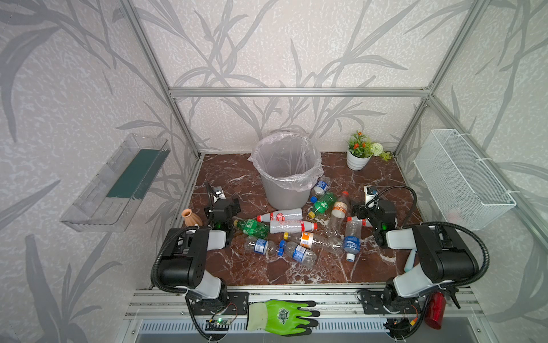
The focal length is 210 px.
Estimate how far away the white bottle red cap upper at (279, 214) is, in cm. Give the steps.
True size ≈ 20.6 cm
Edge pixels: (256, 216), (302, 213)
Apparent size = √((302 - 256)² + (216 - 213)²) = 46 px
Depth = focal length · true size / apparent size = 210 · 20.6 / 46 = 94.0 cm
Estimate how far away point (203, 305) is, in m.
0.685
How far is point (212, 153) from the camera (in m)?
1.246
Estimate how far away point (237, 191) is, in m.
1.062
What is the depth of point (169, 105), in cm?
98.3
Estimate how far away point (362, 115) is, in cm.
109.0
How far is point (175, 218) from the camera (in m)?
1.027
